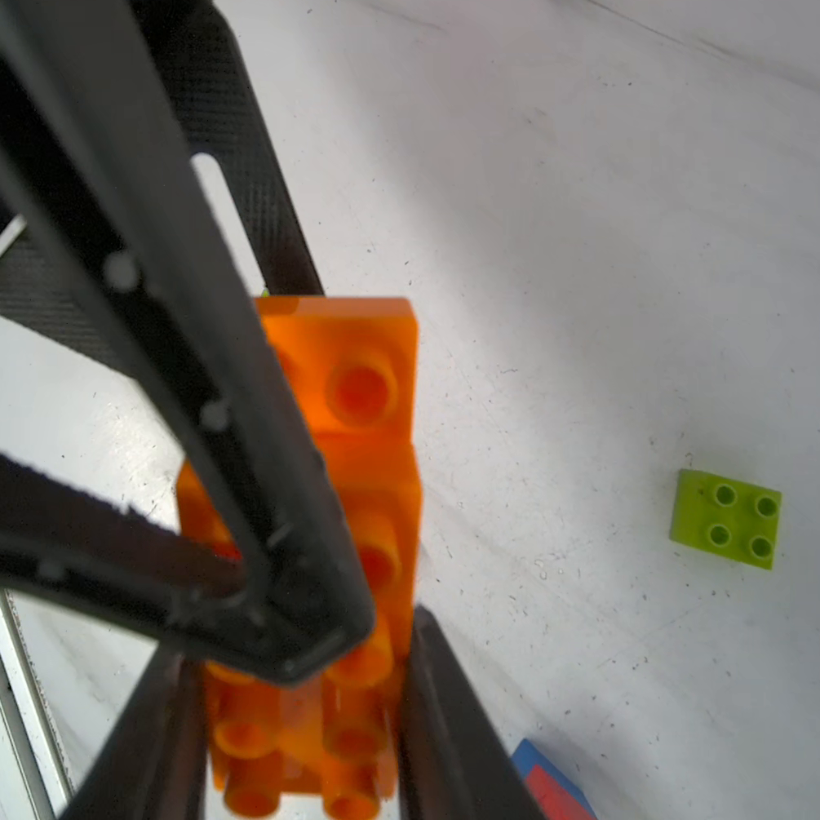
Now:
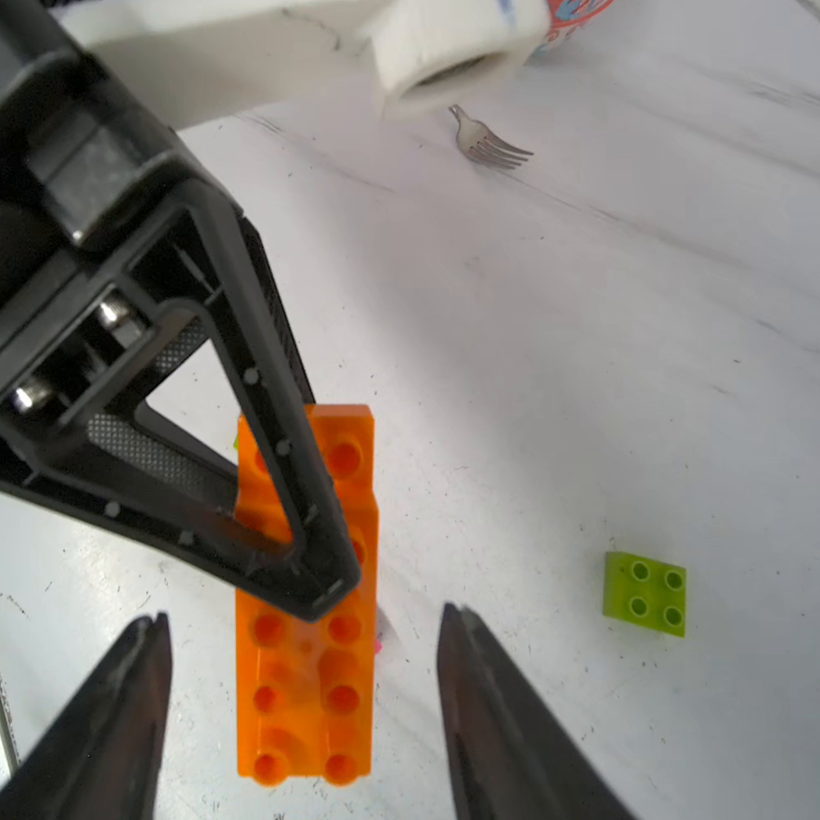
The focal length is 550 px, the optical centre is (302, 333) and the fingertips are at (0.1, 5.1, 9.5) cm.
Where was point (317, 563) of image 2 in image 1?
[296, 602]
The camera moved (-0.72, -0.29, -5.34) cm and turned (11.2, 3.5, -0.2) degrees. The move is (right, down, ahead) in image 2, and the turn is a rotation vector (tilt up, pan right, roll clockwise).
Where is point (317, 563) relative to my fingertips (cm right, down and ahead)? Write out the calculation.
Same point in image 1: (296, 602)
Lens distortion: small
Without the rotation = (296, 602) rotated by (-11.2, -3.5, 0.2) degrees = (258, 752)
Parallax in y = 752 − 563 = 189 px
Pixels from centre = 752 − 333 = 419 px
Depth = (focal length × move down − pixels from centre × move ahead) ÷ parallax = (550 × (-0.29) − 419 × (-5.34)) ÷ 189 = (-159.5 − (-2237.46)) ÷ 189 = 2077.96 ÷ 189 = 11.0 cm
Right of the camera ≈ 0.3 cm
Down from the camera ≈ 4.3 cm
Offset = (right, down, depth) − fingertips = (0.3, 4.3, 11.0) − (0.1, 5.1, 9.5) = (0.2, -0.8, 1.5) cm
Between the fingers? no
